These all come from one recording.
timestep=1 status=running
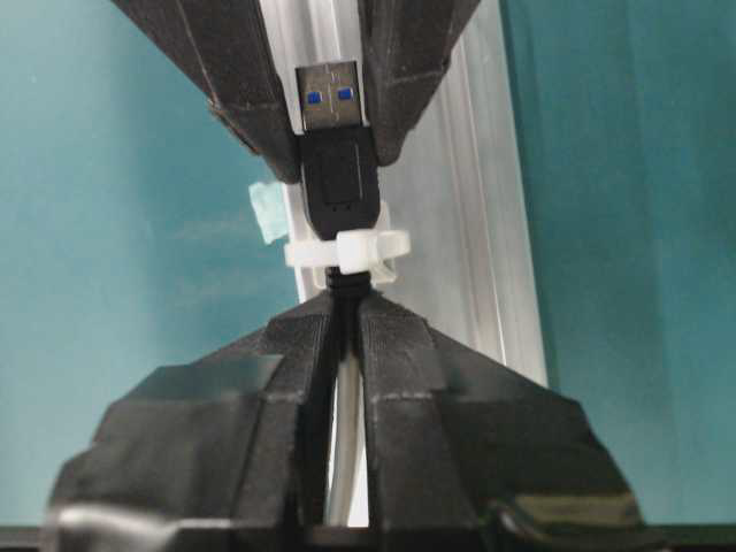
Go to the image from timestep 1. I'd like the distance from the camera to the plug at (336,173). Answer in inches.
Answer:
around 6.0 inches
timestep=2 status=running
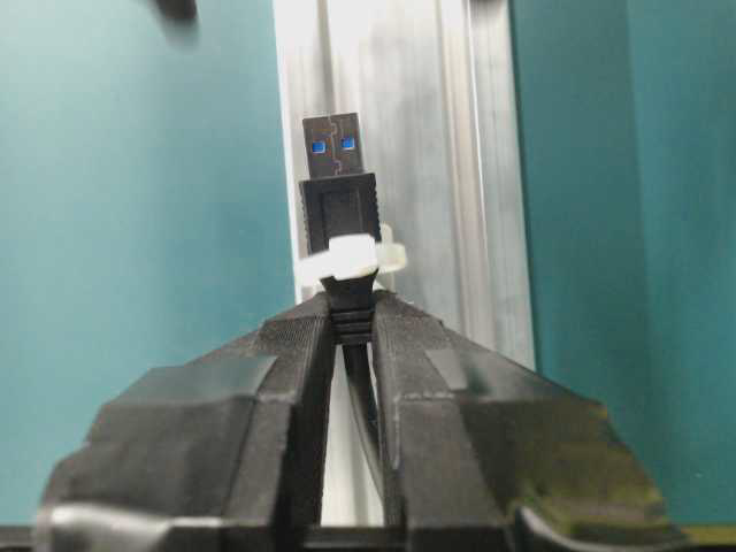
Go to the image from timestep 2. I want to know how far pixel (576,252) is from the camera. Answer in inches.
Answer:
around 8.7 inches
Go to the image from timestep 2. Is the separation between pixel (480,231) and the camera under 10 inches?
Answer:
yep
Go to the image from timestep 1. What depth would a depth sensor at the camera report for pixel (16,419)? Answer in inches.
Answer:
around 8.3 inches
